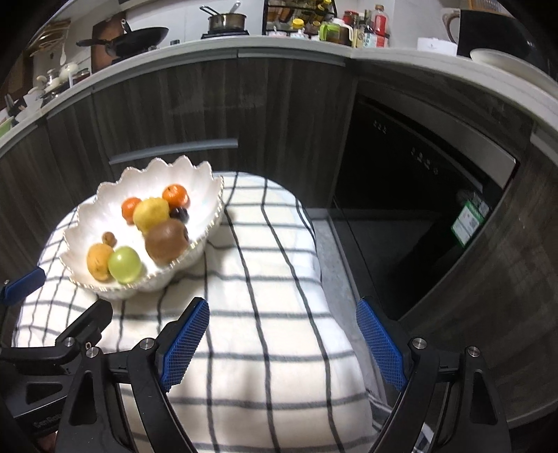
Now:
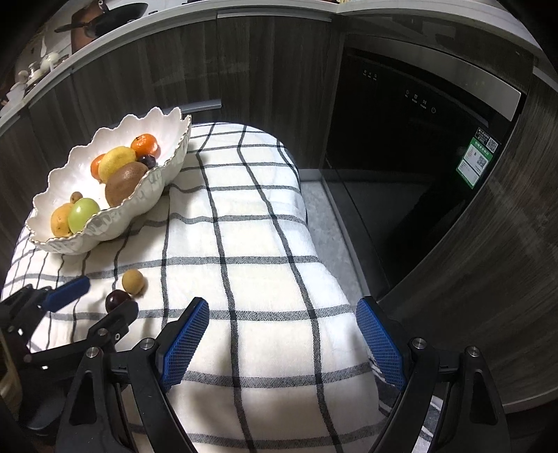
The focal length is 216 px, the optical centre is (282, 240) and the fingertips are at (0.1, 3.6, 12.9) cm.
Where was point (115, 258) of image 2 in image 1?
[157, 304]
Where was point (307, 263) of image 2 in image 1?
[322, 319]
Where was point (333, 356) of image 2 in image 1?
[340, 387]
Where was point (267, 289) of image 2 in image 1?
[292, 338]
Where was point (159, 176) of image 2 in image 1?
[203, 243]
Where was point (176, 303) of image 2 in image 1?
[220, 348]
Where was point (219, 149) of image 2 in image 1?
[244, 206]
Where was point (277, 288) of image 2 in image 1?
[300, 338]
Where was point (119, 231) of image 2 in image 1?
[164, 284]
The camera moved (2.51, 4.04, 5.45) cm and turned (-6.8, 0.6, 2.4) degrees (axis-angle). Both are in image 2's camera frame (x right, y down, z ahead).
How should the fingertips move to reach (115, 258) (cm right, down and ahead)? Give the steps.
In image 1: (157, 304)
Lens distortion: too large to triangulate
Depth ≈ 18.3 cm
Right of the camera ≈ -18.3 cm
Down from the camera ≈ 2.0 cm
From the fingertips = (right, down, depth) - fingertips = (-18.3, 2.0, 18.3) - (0.1, 3.6, 12.9) = (-18.4, -1.6, 5.4) cm
Is that point where the fingertips would close? no
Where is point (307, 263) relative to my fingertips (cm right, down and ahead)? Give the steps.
In image 1: (322, 319)
Lens distortion: too large to triangulate
Depth ≈ 19.2 cm
Right of the camera ≈ 2.3 cm
Down from the camera ≈ 2.2 cm
From the fingertips = (right, down, depth) - fingertips = (2.3, 2.2, 19.2) - (0.1, 3.6, 12.9) = (2.2, -1.4, 6.3) cm
Is that point where the fingertips would close? no
